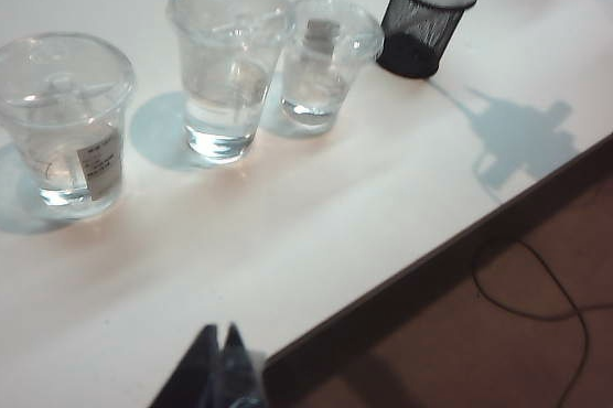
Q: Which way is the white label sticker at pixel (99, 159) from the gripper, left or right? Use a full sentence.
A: In this image, the white label sticker at pixel (99, 159) sits on the gripper's left.
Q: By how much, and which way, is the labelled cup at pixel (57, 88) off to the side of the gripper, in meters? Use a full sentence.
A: The arm's lateral step to align the jaws with the labelled cup at pixel (57, 88) is 0.129 meters to the left.
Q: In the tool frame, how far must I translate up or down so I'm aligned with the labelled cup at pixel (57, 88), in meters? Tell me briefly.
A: It's 0.045 meters down.
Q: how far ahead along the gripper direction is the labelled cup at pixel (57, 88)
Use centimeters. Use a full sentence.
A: Projected onto the approach axis, the distance from the fingertips to the labelled cup at pixel (57, 88) comes to 23.3 centimeters.
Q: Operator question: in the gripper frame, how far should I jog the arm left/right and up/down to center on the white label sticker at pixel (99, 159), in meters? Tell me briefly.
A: Shift 0.112 meters to the left and 0.100 meters down.
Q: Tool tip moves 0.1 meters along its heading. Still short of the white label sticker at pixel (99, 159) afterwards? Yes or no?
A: yes
